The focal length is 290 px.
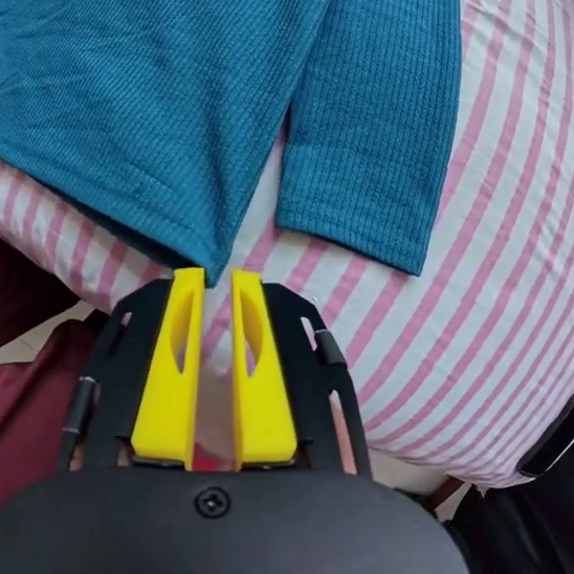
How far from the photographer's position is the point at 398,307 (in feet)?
0.741

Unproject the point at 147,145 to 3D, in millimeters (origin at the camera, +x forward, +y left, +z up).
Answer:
(181, 97, 105)

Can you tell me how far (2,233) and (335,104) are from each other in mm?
331

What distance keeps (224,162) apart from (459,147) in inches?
7.25

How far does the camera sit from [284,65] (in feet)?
0.582

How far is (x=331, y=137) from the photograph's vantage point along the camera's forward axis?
0.199m

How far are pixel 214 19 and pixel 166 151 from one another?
4.48 inches

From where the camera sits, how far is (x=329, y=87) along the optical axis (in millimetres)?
189

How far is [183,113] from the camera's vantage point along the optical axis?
0.180 m

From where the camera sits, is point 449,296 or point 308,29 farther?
point 449,296

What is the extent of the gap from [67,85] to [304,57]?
0.195m

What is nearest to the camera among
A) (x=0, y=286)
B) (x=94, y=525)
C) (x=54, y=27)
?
(x=94, y=525)

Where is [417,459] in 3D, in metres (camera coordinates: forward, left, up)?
(0.280, -0.150, -0.181)

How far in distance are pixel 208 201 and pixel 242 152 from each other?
1.64 inches

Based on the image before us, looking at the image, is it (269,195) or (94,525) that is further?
(269,195)

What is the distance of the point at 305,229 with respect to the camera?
202 mm

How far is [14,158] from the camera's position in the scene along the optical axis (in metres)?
0.164

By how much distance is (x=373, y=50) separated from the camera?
7.20 inches

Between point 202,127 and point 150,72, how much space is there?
6.8 cm

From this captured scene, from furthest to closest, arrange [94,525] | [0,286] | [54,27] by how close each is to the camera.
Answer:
[0,286] → [54,27] → [94,525]

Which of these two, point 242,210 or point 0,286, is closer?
point 242,210

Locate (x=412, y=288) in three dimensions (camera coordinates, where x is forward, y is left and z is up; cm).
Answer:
(22.4, -9.8, -0.2)

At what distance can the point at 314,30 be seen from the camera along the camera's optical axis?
0.173 metres
